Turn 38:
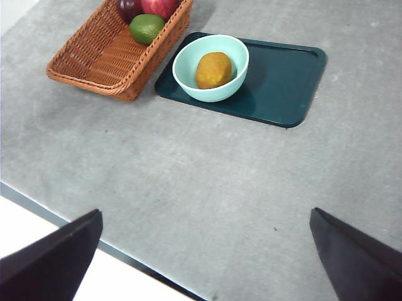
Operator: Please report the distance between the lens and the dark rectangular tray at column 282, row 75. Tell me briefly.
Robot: 0.465 m, roughly.
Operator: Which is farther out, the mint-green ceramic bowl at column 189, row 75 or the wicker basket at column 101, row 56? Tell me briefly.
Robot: The wicker basket, it's more distant.
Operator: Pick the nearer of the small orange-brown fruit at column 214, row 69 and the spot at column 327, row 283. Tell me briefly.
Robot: The spot at column 327, row 283 is closer.
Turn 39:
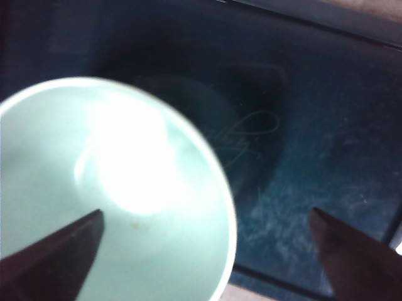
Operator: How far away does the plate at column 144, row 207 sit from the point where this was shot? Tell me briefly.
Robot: Estimated at 0.176 m.
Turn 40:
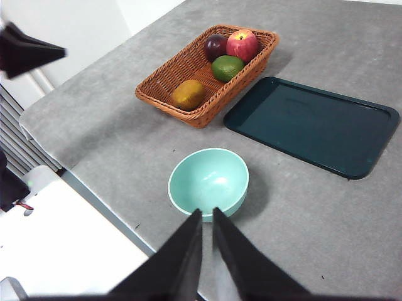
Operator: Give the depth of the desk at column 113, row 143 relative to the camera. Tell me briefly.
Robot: I'd say 0.593 m.
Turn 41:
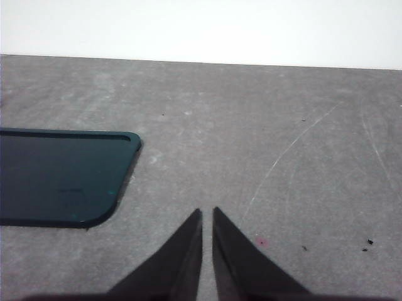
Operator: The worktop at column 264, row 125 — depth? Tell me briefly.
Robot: 0.435 m, roughly.
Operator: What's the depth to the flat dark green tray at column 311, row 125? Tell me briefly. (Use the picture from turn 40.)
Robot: It's about 0.495 m away.
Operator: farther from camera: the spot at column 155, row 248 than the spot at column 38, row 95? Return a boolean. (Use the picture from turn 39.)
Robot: true
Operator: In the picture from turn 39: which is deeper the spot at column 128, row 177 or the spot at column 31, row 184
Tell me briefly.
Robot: I'd go with the spot at column 128, row 177.
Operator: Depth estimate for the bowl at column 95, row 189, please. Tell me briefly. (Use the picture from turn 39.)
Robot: It's 0.175 m away.
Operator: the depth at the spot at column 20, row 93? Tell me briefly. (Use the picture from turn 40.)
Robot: It's 1.339 m away.
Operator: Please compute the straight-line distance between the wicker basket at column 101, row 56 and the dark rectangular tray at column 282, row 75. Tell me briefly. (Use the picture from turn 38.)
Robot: That's roughly 0.368 m.
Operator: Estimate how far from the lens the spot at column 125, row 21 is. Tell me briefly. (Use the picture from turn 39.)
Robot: It's 0.153 m away.
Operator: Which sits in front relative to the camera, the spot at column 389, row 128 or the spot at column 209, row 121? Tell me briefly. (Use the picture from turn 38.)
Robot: Pretty sure it's the spot at column 389, row 128.
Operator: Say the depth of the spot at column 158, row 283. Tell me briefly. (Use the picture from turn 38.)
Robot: Around 0.349 m.
